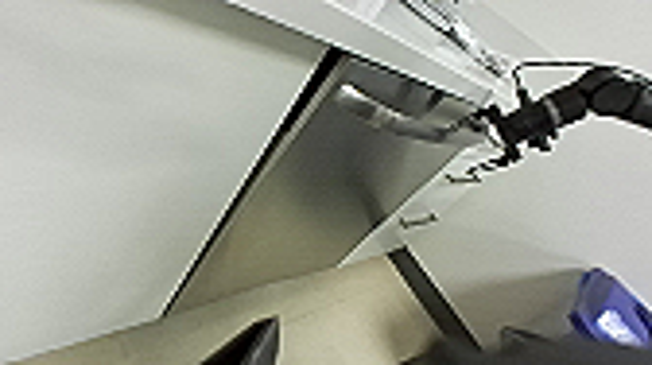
- Looking at this photo, would you say the steel bar handle at (393, 122) is nearer to the camera than the point at (650, 293)?
= yes
- the depth at the point at (157, 281) in centimeters? A rough figure will do. Number only.
= 71
- Does the point at (289, 145) fall at a range of less than 100 centimeters from the camera?
= yes
